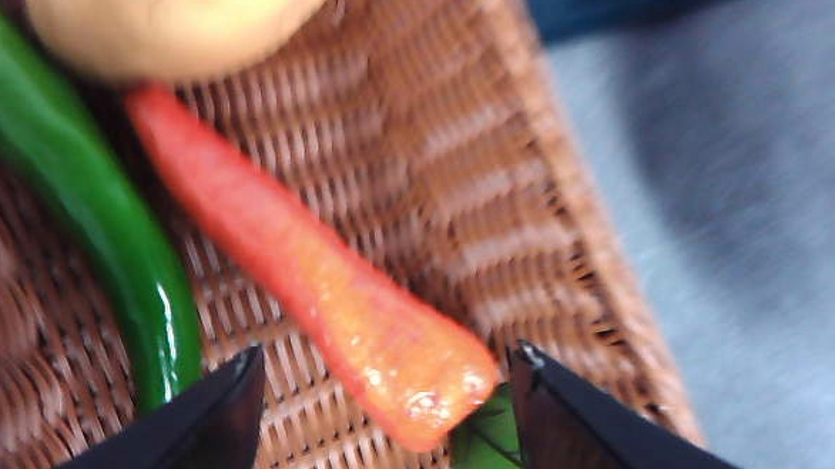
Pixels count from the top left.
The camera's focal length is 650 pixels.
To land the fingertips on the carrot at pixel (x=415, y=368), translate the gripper 7mm right, 30mm down and 47mm forward.
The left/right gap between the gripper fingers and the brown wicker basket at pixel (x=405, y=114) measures 6mm right.
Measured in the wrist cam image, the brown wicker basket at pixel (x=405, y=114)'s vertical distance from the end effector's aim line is 30mm up.
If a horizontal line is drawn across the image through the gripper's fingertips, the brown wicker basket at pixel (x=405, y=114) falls above it.
